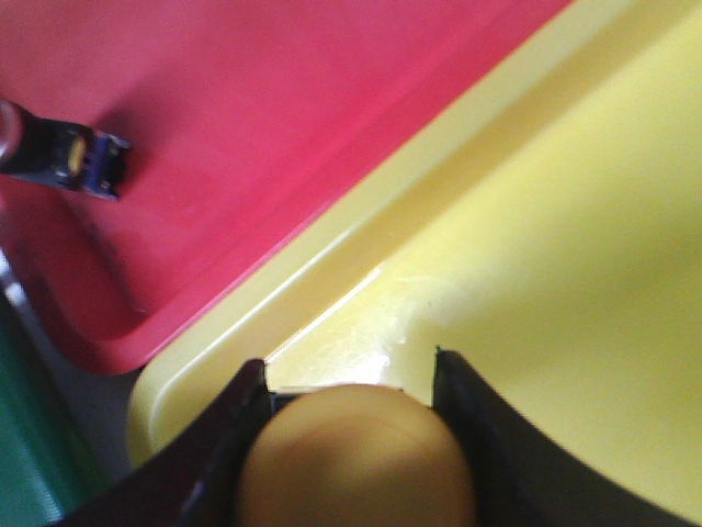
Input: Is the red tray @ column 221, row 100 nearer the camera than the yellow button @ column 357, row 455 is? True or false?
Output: False
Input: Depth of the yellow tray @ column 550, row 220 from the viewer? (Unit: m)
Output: 0.209 meters
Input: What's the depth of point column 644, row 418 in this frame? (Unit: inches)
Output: 7.6 inches
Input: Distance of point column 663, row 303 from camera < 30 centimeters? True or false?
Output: True
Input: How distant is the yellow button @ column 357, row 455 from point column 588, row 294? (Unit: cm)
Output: 14.2 centimeters
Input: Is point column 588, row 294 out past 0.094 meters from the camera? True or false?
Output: True
